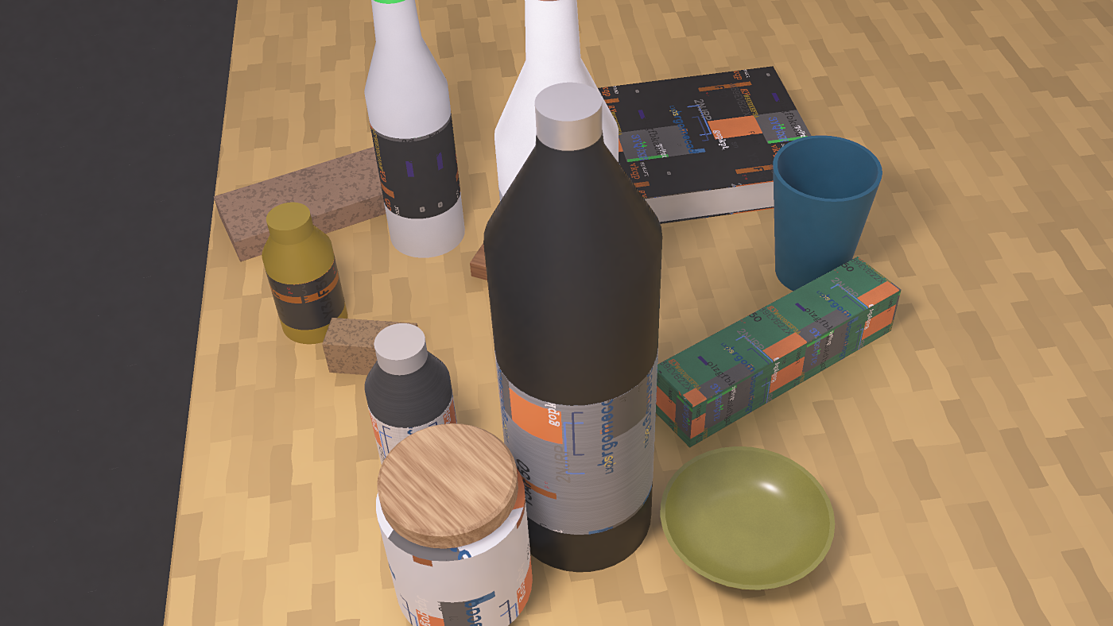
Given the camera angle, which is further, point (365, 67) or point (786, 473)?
point (365, 67)

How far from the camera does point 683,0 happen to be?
1.173 m

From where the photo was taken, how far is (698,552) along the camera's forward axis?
2.304ft

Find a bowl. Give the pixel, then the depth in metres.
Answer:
(747, 518), 0.721 metres

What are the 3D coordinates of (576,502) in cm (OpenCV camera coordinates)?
(1.1, 10.7, 65.2)

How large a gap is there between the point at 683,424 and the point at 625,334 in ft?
0.684

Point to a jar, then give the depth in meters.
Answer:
(455, 527), 0.596 meters

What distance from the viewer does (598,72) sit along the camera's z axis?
3.562 feet

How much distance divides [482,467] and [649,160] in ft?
1.302

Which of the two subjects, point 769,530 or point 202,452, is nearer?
point 769,530

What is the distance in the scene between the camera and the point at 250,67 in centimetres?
111.2

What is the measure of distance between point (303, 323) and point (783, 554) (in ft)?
1.219

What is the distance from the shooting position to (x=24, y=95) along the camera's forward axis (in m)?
2.273

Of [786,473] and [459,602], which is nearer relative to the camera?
[459,602]

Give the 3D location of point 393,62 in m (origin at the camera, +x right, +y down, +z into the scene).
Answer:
(-0.112, -0.173, 0.798)

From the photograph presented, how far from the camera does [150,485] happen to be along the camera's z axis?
1.583 meters

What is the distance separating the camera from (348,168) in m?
0.958

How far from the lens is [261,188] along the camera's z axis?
943 millimetres

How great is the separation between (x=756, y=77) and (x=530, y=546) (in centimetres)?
50.8
